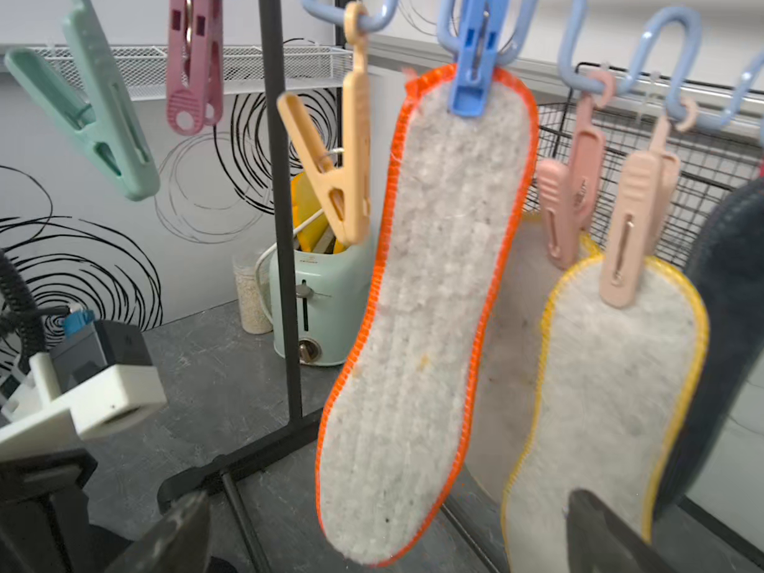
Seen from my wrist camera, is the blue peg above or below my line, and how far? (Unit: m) 0.097m up
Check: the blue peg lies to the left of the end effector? no
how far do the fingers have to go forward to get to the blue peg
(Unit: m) 0.096m
